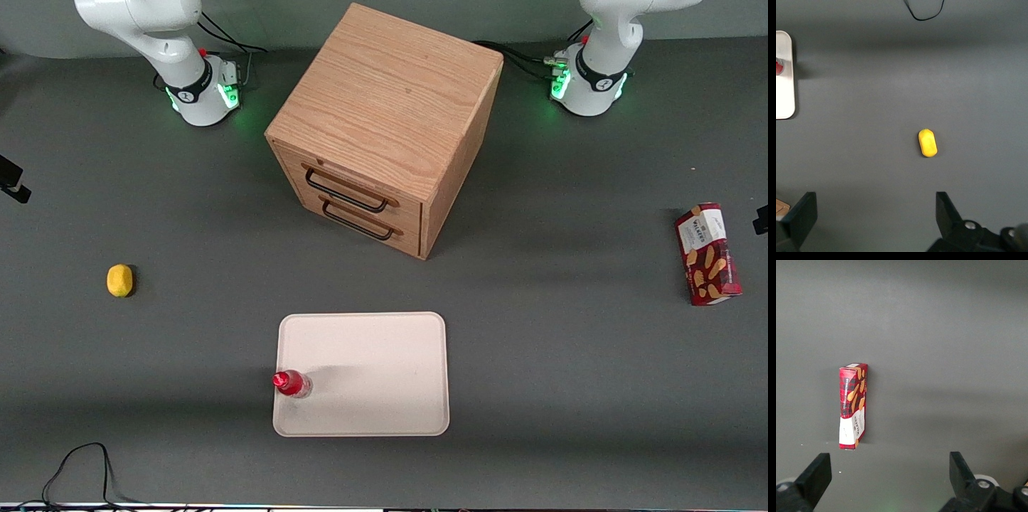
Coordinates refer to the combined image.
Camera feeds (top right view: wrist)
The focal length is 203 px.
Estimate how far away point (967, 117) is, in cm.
61.1
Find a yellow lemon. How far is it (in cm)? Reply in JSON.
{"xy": [928, 143], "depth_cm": 57.2}
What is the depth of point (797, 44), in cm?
61.7
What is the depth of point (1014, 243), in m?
0.08
